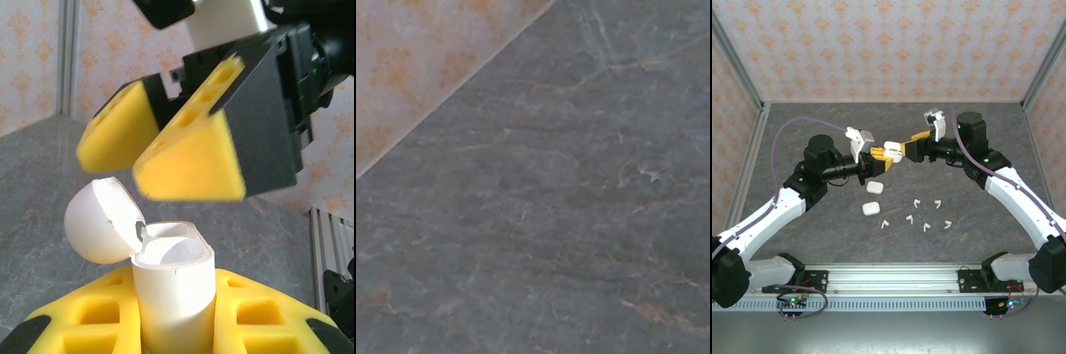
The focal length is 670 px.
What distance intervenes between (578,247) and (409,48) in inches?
15.49

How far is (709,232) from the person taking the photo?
0.475 meters

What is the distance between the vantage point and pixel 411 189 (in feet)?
2.146

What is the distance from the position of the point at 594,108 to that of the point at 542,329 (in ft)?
0.768

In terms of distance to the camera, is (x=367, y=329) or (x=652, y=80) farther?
(x=652, y=80)

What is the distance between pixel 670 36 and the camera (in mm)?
655

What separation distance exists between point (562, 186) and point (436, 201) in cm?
12.9

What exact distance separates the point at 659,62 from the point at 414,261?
28.7 centimetres

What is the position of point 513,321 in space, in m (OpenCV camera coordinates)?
(-0.015, 0.106, 0.487)

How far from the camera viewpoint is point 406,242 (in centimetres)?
60.2

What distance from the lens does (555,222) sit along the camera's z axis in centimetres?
54.2

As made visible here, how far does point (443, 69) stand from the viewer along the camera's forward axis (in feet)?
2.723

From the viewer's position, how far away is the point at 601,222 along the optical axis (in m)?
0.521

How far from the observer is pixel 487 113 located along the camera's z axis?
0.693m

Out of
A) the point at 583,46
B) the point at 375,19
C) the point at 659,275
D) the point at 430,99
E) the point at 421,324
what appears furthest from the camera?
the point at 430,99

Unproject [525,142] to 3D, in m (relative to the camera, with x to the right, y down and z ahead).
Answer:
(-0.008, -0.032, 0.632)

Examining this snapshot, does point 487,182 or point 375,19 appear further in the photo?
point 375,19

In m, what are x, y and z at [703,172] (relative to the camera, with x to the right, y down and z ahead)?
(0.126, -0.002, 0.516)

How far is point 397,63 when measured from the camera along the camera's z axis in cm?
79.1

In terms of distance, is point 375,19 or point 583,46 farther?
point 375,19

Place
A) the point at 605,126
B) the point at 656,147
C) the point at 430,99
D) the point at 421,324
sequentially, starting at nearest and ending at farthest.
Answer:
1. the point at 421,324
2. the point at 656,147
3. the point at 605,126
4. the point at 430,99

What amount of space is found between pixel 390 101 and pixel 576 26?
0.774ft
